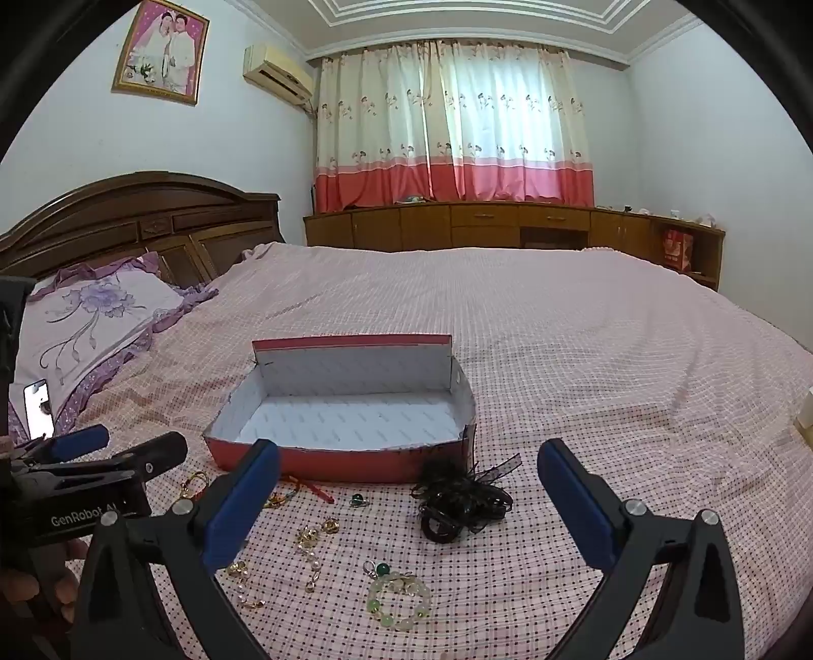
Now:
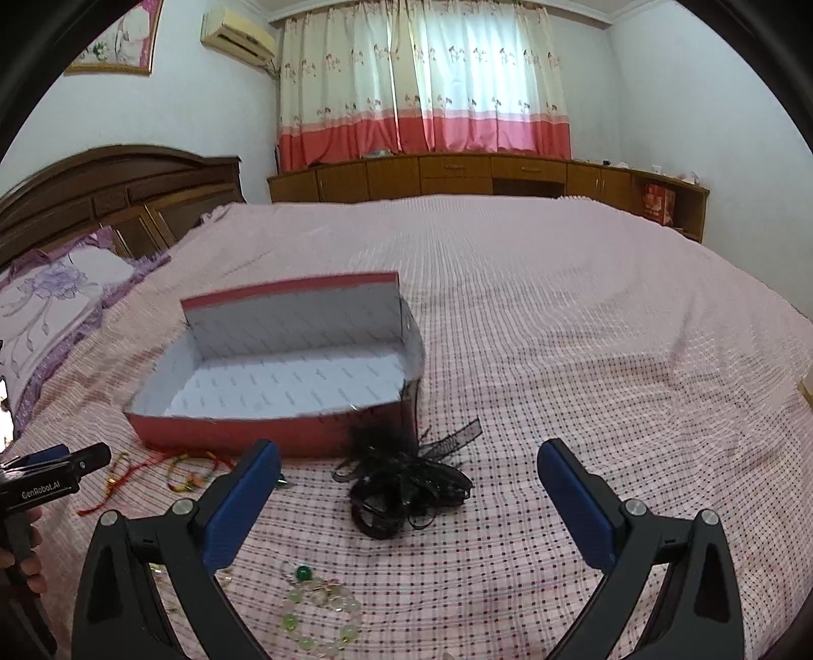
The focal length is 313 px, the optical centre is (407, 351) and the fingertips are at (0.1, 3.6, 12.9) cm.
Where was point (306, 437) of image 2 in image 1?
[383, 467]
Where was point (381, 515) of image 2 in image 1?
[444, 525]
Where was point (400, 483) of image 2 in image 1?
[459, 500]
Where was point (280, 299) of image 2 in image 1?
[346, 350]
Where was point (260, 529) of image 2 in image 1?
[343, 537]
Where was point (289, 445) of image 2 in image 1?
[367, 473]
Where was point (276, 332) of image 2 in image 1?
[340, 378]
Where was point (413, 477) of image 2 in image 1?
[471, 495]
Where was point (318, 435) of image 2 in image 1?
[393, 465]
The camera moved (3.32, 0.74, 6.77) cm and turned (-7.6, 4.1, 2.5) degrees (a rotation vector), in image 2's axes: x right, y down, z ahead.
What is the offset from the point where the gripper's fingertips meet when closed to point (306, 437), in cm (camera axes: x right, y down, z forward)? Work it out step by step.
In image 1: (383, 467)
Lens distortion: too large to triangulate
Depth by eye ≈ 20.0 cm
Right of the camera ≈ -6.9 cm
Down from the camera ≈ 5.9 cm
Offset = (right, down, depth) − fingertips = (-6.9, 5.9, 20.0) − (0.1, 3.6, 12.9) = (-7.0, 2.3, 7.1) cm
Would the fingertips close on that exact spot? no
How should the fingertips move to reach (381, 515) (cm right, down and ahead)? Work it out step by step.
In image 1: (444, 525)
Lens distortion: too large to triangulate
Depth by eye ≈ 16.0 cm
Right of the camera ≈ -1.5 cm
Down from the camera ≈ 9.3 cm
Offset = (right, down, depth) − fingertips = (-1.5, 9.3, 16.0) − (0.1, 3.6, 12.9) = (-1.6, 5.7, 3.1) cm
Would the fingertips close on that exact spot? no
